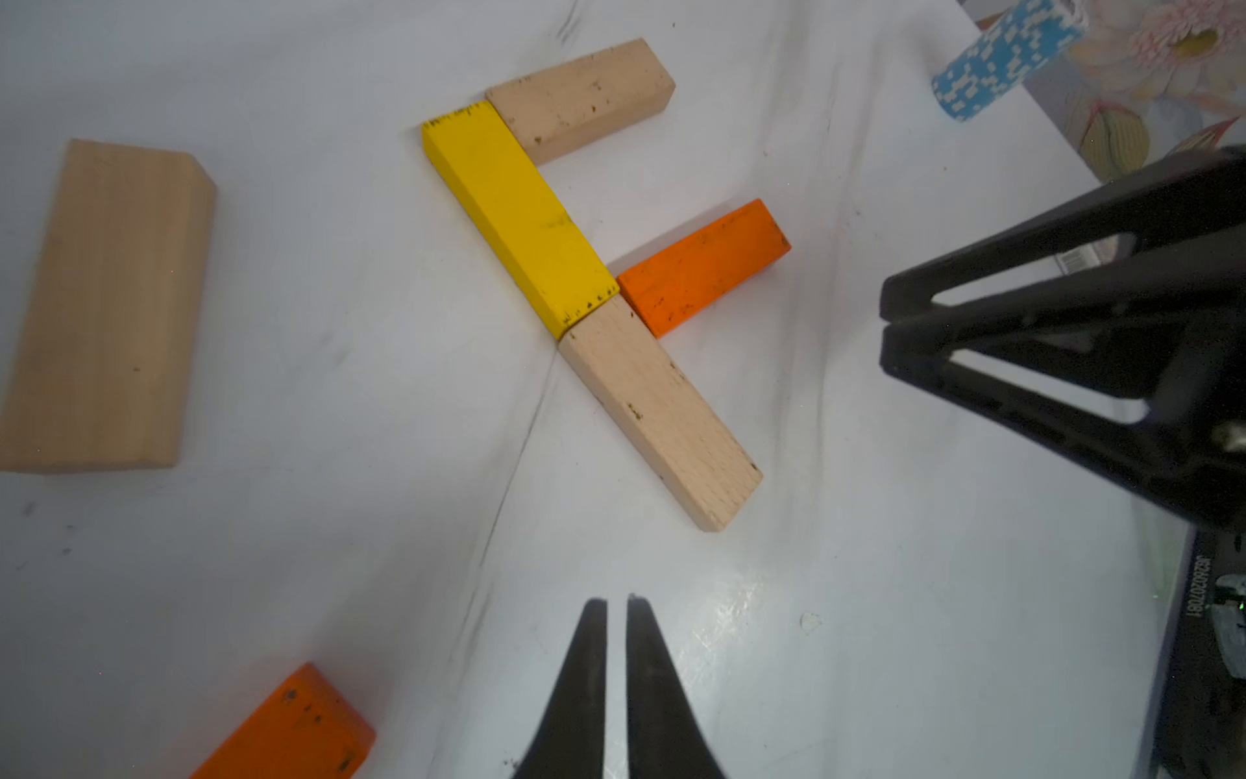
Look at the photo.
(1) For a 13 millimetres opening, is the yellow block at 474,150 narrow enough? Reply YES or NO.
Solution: NO
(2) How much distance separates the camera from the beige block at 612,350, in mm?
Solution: I'd say 162 millimetres.
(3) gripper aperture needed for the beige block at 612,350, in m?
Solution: 0.03 metres wide.
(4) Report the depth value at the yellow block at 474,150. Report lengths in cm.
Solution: Somewhere near 16 centimetres.
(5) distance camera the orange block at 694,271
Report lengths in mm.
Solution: Estimated at 185 millimetres.
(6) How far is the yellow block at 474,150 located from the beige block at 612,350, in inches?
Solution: Roughly 3 inches.
